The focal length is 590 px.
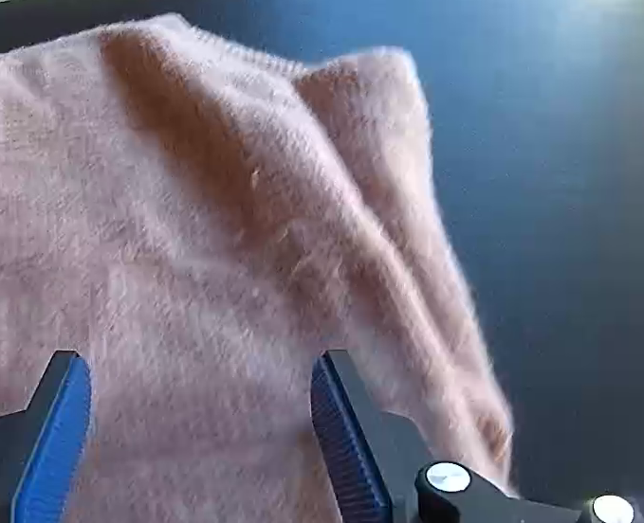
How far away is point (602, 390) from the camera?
17.0 centimetres

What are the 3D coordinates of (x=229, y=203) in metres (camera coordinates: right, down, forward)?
(-0.027, -0.017, 0.168)

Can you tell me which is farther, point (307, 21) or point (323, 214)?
point (307, 21)

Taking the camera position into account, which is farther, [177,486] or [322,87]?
[322,87]

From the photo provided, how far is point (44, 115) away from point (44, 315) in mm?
82

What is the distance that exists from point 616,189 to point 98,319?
0.670 feet

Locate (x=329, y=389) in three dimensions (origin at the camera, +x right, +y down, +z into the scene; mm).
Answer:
(2, 24, 107)

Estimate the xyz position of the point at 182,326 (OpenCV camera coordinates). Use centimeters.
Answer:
(-3.6, 1.7, 14.9)

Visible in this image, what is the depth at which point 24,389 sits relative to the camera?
13.6 cm

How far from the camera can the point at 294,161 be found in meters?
0.170

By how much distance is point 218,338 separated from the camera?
0.148 metres

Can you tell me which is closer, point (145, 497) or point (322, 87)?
point (145, 497)

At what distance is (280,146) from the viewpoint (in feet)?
0.566

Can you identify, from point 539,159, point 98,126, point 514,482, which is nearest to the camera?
point 514,482

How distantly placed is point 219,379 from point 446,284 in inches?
2.59

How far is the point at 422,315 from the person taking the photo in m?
0.149

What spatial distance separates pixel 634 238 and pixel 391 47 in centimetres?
14.8

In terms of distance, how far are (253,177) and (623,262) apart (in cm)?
14.1

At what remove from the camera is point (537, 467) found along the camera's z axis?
0.513 feet

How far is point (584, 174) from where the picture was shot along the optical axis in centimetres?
22.6

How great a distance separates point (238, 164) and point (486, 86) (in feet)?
0.472

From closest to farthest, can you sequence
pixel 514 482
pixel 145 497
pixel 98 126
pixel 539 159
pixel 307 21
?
pixel 145 497
pixel 514 482
pixel 98 126
pixel 539 159
pixel 307 21

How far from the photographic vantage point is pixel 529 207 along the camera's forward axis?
21.5cm
